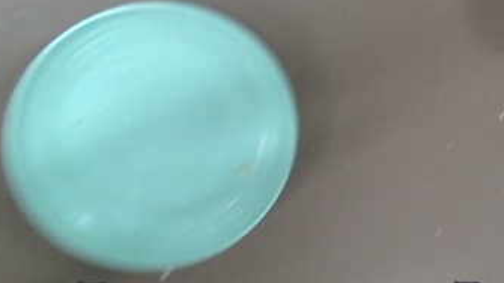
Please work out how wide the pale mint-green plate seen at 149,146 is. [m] Around 0.204 m across.
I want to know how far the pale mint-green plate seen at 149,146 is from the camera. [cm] Roughly 43.2 cm from the viewpoint.
